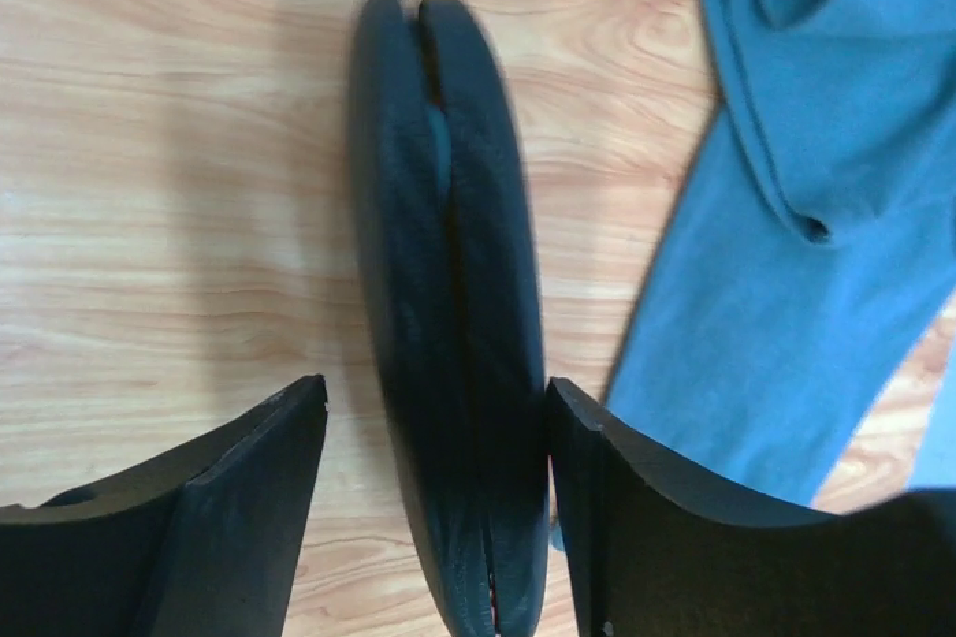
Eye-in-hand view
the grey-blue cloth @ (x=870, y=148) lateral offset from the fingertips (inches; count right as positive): 6
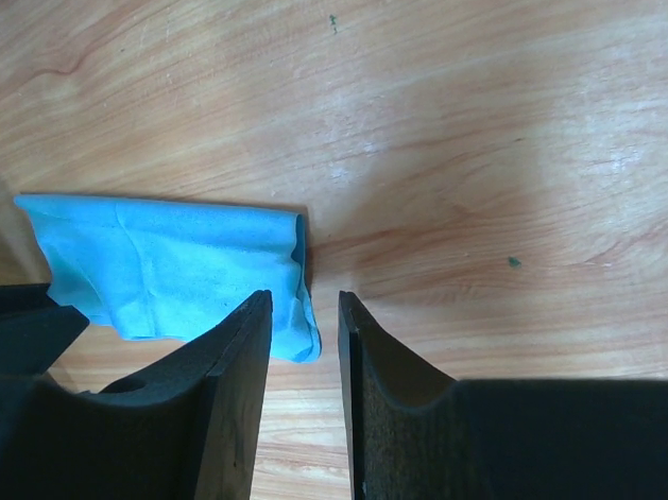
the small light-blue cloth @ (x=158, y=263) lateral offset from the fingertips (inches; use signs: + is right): -2
